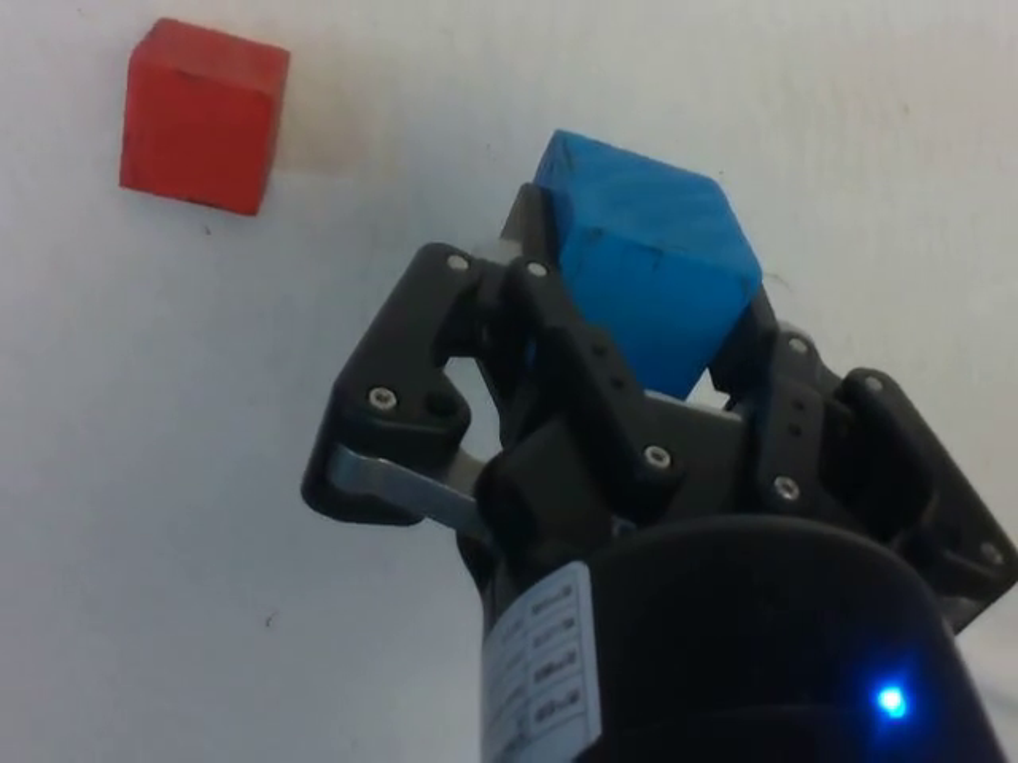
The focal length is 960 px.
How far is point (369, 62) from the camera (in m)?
0.38
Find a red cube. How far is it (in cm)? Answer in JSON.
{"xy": [202, 110], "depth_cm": 33.8}
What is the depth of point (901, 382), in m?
0.49
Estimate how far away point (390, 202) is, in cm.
41.6
